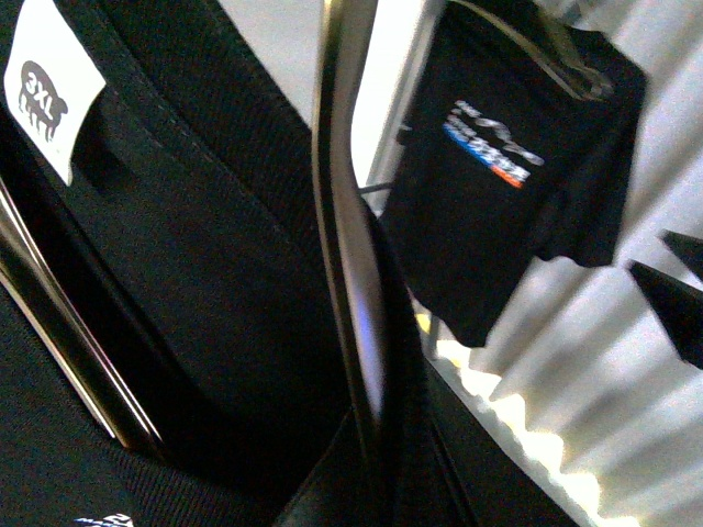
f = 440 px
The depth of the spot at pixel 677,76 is 86 cm.
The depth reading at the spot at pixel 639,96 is 68 cm.
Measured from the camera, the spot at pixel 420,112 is 103 cm away.
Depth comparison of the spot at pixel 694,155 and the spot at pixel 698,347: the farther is the spot at pixel 694,155.
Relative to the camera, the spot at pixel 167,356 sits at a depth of 11 cm.
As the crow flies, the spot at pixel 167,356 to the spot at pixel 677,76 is 110 cm.
